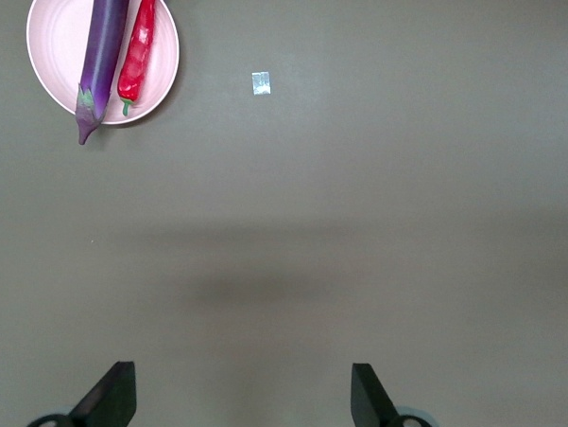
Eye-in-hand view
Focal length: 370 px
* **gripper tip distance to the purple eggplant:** 17 in
